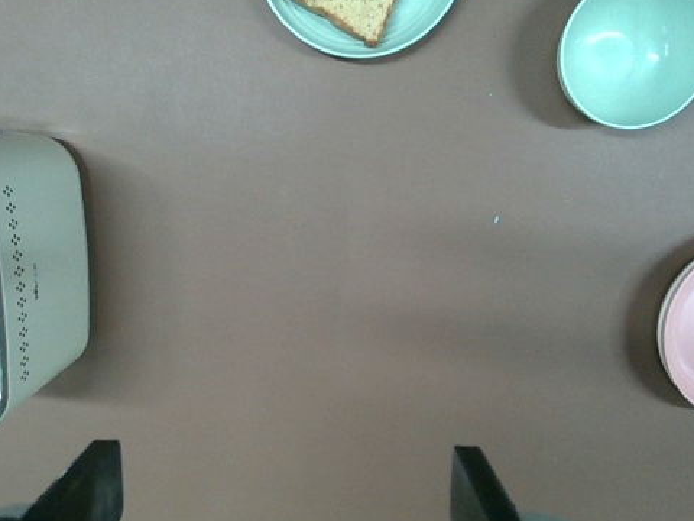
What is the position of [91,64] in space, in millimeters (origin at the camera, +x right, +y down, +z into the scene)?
(-257, -197, 551)

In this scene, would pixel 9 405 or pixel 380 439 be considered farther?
pixel 380 439

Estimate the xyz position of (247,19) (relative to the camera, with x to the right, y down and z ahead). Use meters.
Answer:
(-0.097, -0.236, 0.544)

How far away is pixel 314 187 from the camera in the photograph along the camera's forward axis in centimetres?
57.7

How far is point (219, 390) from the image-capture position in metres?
0.621

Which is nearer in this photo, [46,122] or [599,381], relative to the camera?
[46,122]

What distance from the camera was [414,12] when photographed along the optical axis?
0.533m

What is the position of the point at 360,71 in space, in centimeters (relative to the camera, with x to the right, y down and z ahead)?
(1.3, -18.6, 55.5)

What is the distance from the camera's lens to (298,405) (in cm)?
62.5

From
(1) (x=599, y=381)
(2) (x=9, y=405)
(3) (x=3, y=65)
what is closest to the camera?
(2) (x=9, y=405)

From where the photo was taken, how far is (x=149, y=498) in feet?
2.126

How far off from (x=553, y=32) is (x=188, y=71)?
0.359 metres

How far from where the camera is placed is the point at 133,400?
24.55 inches

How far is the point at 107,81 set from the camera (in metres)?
0.555

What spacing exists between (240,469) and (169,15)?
1.626 feet

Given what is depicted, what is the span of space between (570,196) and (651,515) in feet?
1.265

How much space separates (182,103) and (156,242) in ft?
0.482

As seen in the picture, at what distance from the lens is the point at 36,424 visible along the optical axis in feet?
2.062

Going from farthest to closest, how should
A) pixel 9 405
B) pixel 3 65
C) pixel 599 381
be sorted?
pixel 599 381, pixel 3 65, pixel 9 405

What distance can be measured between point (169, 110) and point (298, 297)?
23.3 centimetres

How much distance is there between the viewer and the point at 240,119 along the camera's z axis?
1.849ft

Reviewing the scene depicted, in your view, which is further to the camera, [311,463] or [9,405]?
[311,463]

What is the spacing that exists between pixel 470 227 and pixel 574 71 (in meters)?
0.176
